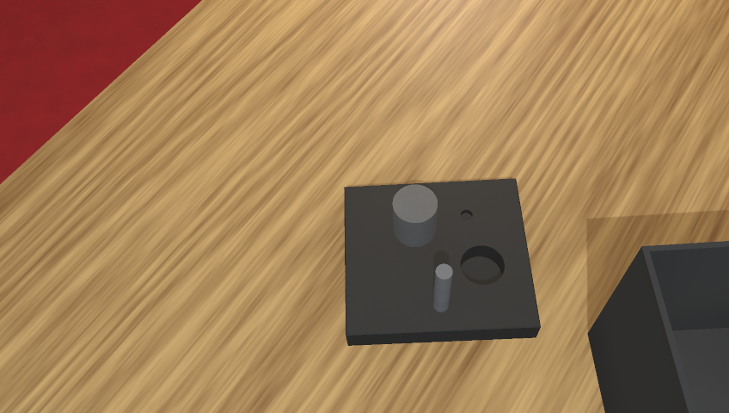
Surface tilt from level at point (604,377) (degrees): 90°
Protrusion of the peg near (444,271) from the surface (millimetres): 34 millimeters
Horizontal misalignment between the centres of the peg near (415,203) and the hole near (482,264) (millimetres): 36 millimeters
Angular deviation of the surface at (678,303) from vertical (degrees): 0°
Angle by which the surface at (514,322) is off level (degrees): 1°
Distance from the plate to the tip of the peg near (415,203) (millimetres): 22 millimeters
